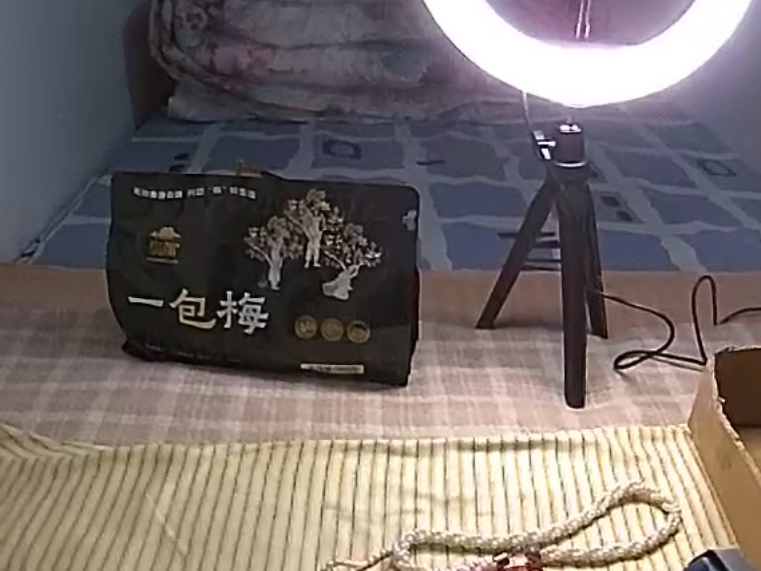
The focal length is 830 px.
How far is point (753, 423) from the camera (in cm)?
54.2
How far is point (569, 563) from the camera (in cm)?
44.7
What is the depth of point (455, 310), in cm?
72.3
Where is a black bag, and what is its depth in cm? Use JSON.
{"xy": [282, 274], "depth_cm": 60.5}
